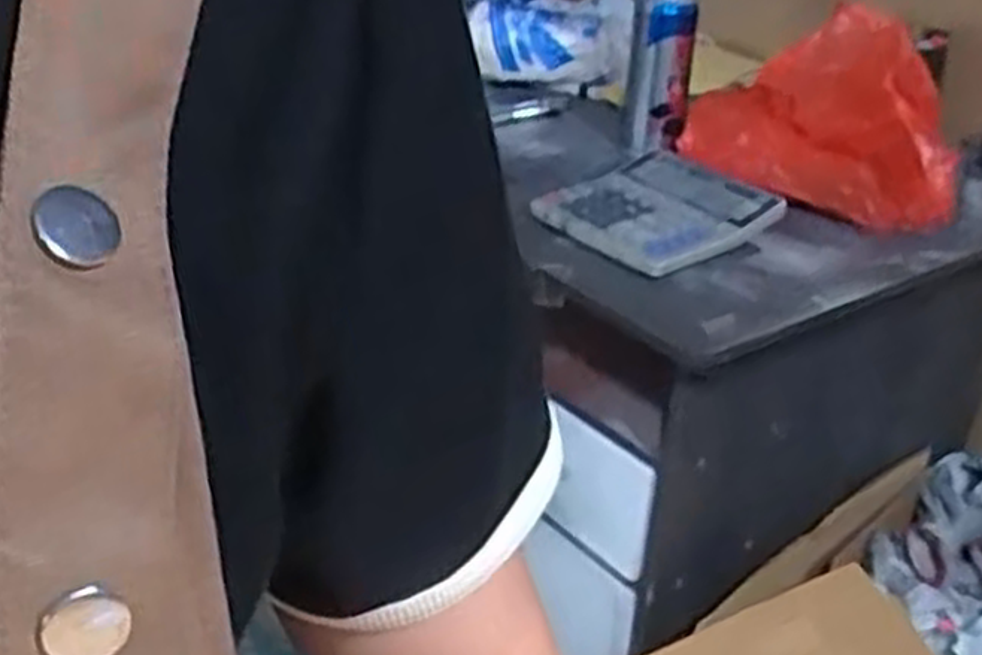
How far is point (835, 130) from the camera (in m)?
1.044
